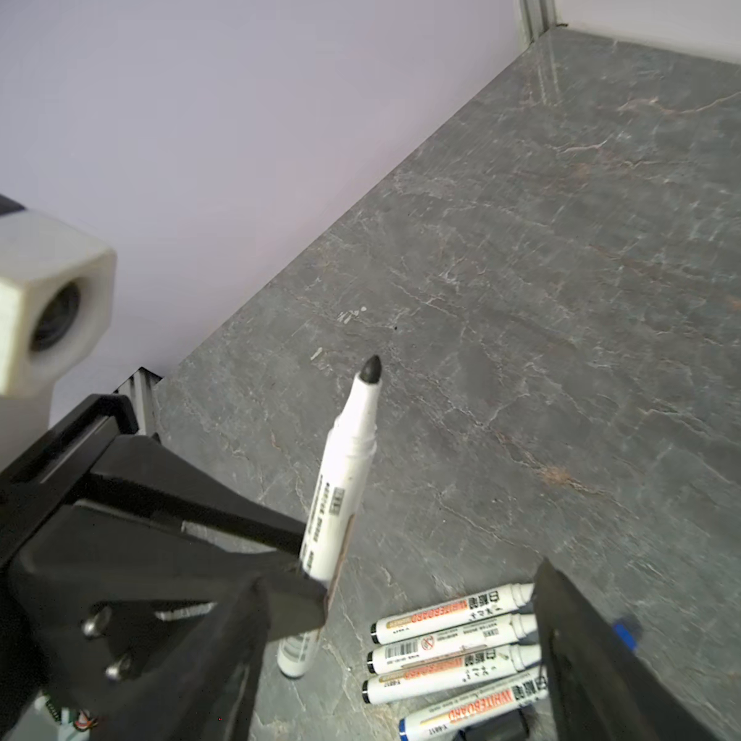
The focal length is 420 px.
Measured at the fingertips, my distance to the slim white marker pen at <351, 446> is 0.03 metres.
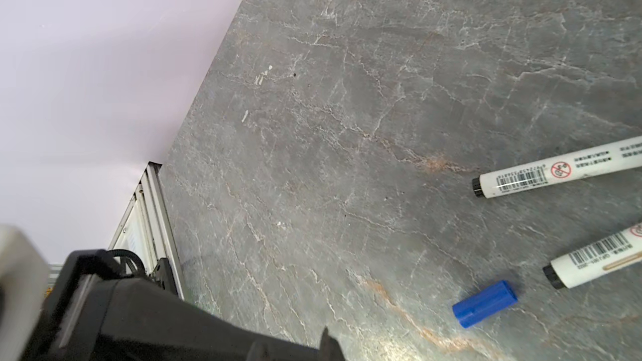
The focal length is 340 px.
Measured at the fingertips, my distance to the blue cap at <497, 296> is 0.16 metres.
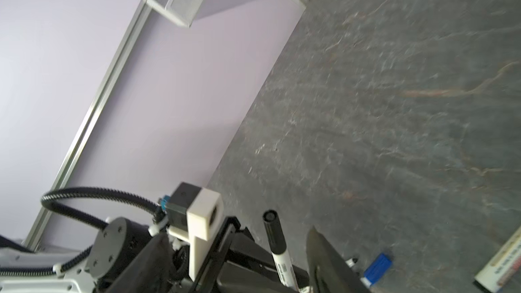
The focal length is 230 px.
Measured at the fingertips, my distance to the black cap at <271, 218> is 0.09 metres.
